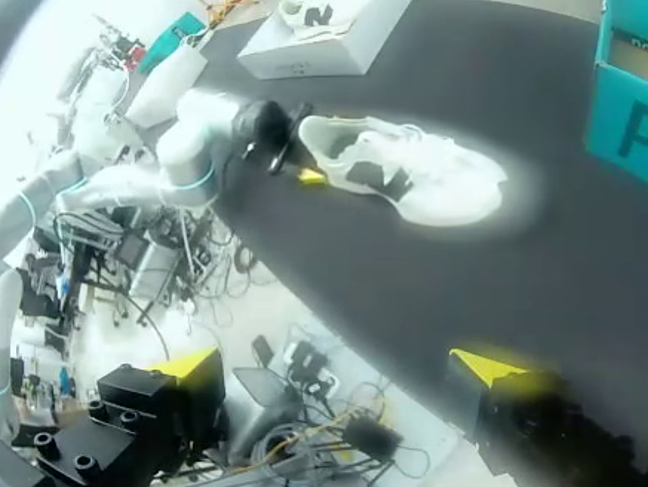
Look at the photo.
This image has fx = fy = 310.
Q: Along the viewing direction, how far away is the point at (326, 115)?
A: Looks like 579 millimeters.
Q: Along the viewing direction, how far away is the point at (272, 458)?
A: Looks like 937 millimeters.
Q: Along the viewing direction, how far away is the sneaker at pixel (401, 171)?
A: Looks like 360 millimeters.
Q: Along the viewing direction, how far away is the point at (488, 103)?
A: Looks like 396 millimeters.
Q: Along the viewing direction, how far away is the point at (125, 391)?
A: Looks like 69 millimeters.
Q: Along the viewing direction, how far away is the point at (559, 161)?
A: Looks like 315 millimeters.
